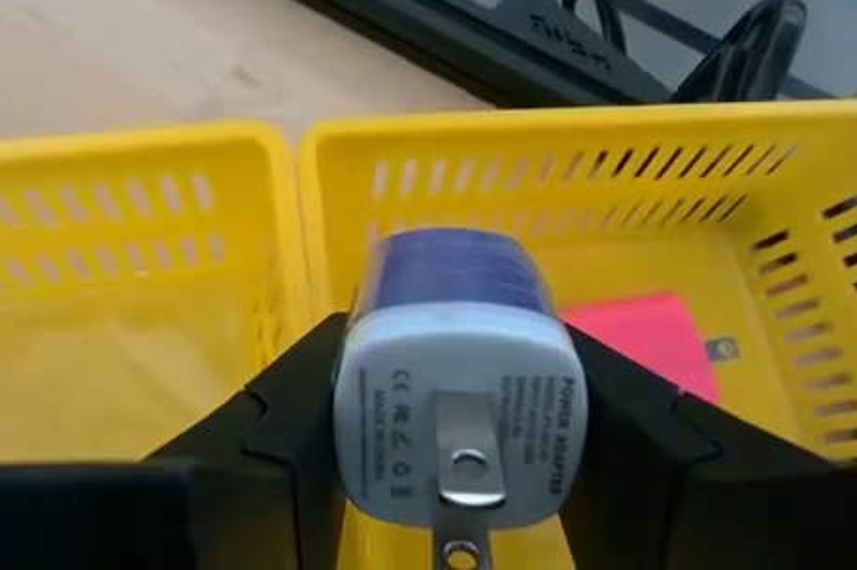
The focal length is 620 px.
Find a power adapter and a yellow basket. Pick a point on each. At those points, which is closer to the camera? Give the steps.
Power adapter: at (446, 385), depth ≈ 7.3 cm
Yellow basket: at (829, 285), depth ≈ 16.7 cm
Depths: 7.3 < 16.7
Answer: power adapter
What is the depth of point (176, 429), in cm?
15.4
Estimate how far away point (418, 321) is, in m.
0.073
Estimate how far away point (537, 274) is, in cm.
9.2
